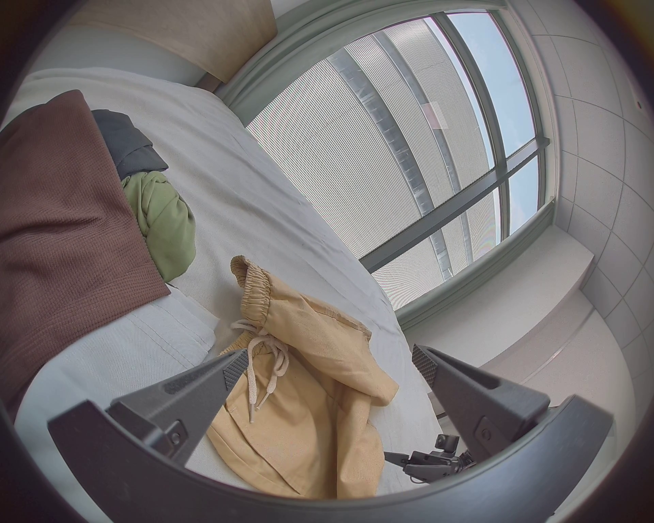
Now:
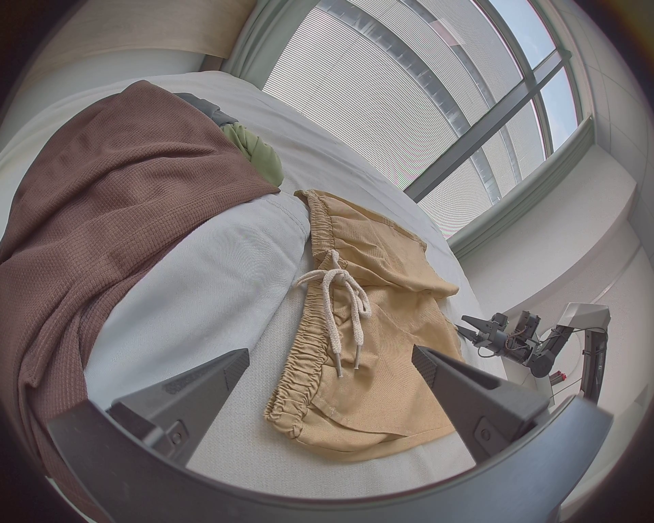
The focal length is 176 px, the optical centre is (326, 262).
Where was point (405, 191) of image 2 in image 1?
[360, 260]
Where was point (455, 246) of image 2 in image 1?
[402, 318]
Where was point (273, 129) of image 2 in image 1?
[225, 177]
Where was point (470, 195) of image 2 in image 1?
[423, 271]
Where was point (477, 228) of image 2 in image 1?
[425, 302]
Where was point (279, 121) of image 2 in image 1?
[239, 168]
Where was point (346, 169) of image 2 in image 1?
[299, 239]
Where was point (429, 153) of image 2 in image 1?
[391, 227]
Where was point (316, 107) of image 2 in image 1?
[293, 160]
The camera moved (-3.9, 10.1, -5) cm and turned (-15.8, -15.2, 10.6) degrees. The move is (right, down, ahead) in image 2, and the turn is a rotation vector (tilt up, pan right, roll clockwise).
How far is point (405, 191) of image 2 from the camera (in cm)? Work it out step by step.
Match in image 1: (360, 260)
Lens distortion: too large to triangulate
Depth by eye ~ 138.5 cm
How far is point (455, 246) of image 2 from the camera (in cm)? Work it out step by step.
Match in image 1: (402, 318)
Lens distortion: too large to triangulate
Depth by eye ~ 157.4 cm
